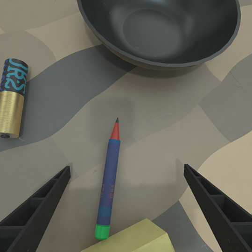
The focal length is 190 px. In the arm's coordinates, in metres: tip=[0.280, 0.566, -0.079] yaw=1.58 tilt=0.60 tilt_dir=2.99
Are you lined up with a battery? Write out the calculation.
Battery: at (10, 99)
Going straight down, the gripper lands at: (125, 172)
Offset right in the image ≈ -0.091 m
Offset up in the image ≈ 0.055 m
Image right, in the arm's axes = (cos(yaw), sin(yaw)) = (cos(1.58), sin(1.58)) = (-0.009, 1.000)
Image up, in the arm's axes = (-sin(yaw), cos(yaw)) = (-1.000, -0.009)
Move = offset right × image right + offset up × image up = -0.091 × (-0.009, 1.000) + 0.055 × (-1.000, -0.009) = (-0.054, -0.091) m
Target = tip + move = (0.280, 0.566) + (-0.054, -0.091) = (0.226, 0.475) m
Length of the move = √((-0.054)² + (-0.091)²) = 0.106 m
Lined up (within 0.02 m)? 0.106 ≥ 0.02, so no
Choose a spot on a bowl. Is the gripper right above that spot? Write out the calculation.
Bowl: at (163, 30)
Going straight down, the gripper lands at: (125, 172)
Offset right in the image ≈ 0.043 m
Offset up in the image ≈ 0.150 m
Image right, in the arm's axes = (cos(yaw), sin(yaw)) = (cos(1.58), sin(1.58)) = (-0.009, 1.000)
Image up, in the arm's axes = (-sin(yaw), cos(yaw)) = (-1.000, -0.009)
Move = offset right × image right + offset up × image up = 0.043 × (-0.009, 1.000) + 0.150 × (-1.000, -0.009) = (-0.150, 0.042) m
Target = tip + move = (0.280, 0.566) + (-0.150, 0.042) = (0.130, 0.608) m
Length of the move = √((-0.150)² + 0.042²) = 0.156 m
Lined up (within 0.02 m)? 0.156 ≥ 0.02, so no
